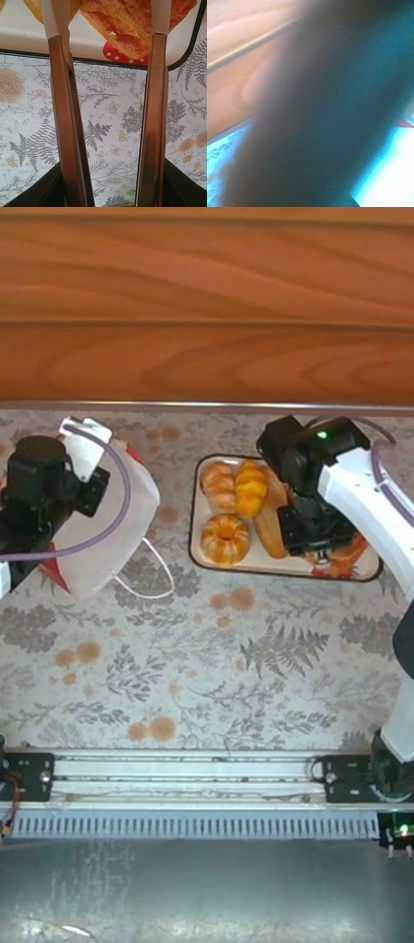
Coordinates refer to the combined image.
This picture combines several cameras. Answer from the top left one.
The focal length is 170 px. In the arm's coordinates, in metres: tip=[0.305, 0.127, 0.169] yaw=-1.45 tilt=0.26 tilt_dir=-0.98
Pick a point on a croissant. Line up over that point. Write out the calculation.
Croissant: pixel (130, 31)
Where the gripper would land: (85, 90)
Offset right in the image ≈ 0.056 m
Offset up in the image ≈ 0.076 m
Image right, in the arm's axes = (cos(yaw), sin(yaw)) = (cos(-1.45), sin(-1.45)) = (0.121, -0.993)
Image up, in the arm's axes = (-sin(yaw), cos(yaw)) = (0.993, 0.121)
Move = offset right × image right + offset up × image up = 0.056 × (0.121, -0.993) + 0.076 × (0.993, 0.121) = (0.082, -0.046) m
New position = tip + move = (0.305, 0.127) + (0.082, -0.046) = (0.387, 0.081) m
Length of the move = √(0.082² + (-0.046)²) = 0.094 m
Lined up before moving (within 0.02 m)? 0.094 ≥ 0.02, so no
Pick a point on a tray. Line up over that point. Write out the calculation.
Tray: pixel (14, 38)
Where the gripper would land: (85, 90)
Offset right in the image ≈ -0.080 m
Offset up in the image ≈ 0.070 m
Image right, in the arm's axes = (cos(yaw), sin(yaw)) = (cos(-1.45), sin(-1.45)) = (0.121, -0.993)
Image up, in the arm's axes = (-sin(yaw), cos(yaw)) = (0.993, 0.121)
Move = offset right × image right + offset up × image up = -0.080 × (0.121, -0.993) + 0.070 × (0.993, 0.121) = (0.060, 0.088) m
New position = tip + move = (0.305, 0.127) + (0.060, 0.088) = (0.365, 0.215) m
Length of the move = √(0.060² + 0.088²) = 0.107 m
Lined up before moving (within 0.02 m)? 0.107 ≥ 0.02, so no
